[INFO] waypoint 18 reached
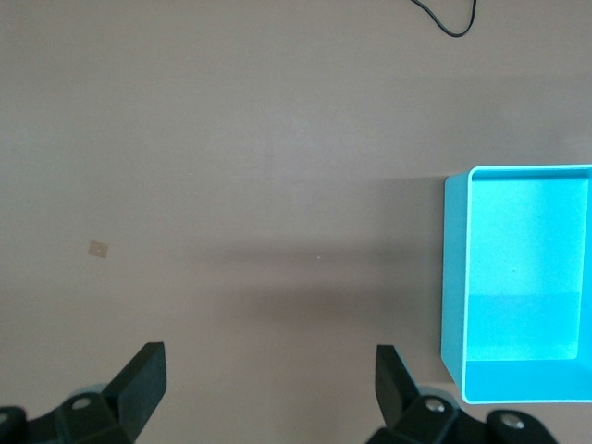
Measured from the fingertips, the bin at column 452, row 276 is 42.8 cm away.
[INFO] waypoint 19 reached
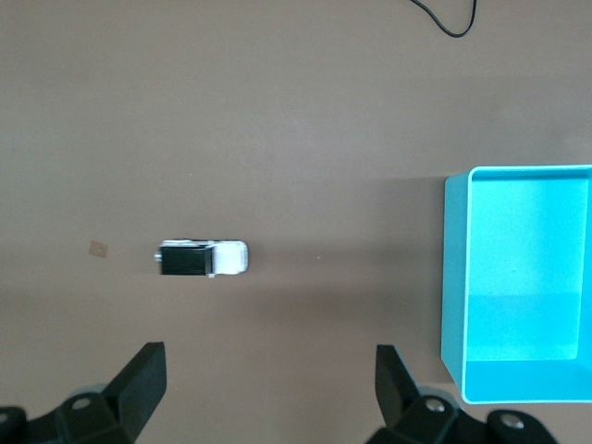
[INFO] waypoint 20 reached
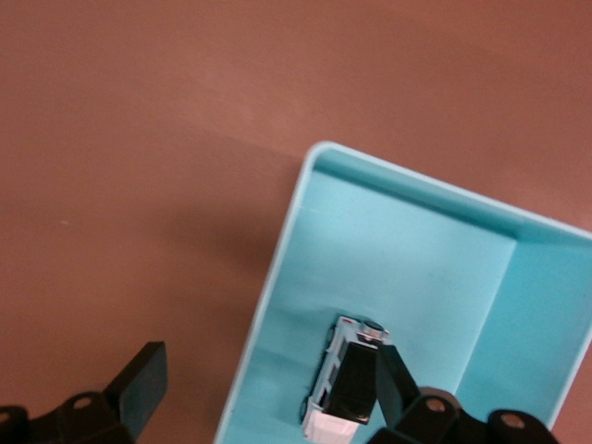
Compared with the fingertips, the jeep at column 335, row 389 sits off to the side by 4.4 cm to the right.
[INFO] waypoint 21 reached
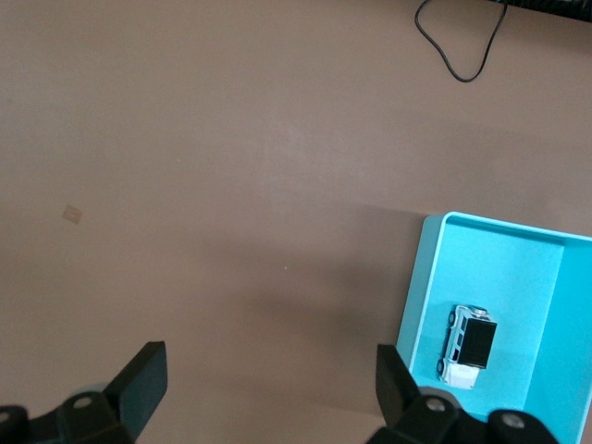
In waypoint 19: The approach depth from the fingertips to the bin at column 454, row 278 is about 34.0 cm.
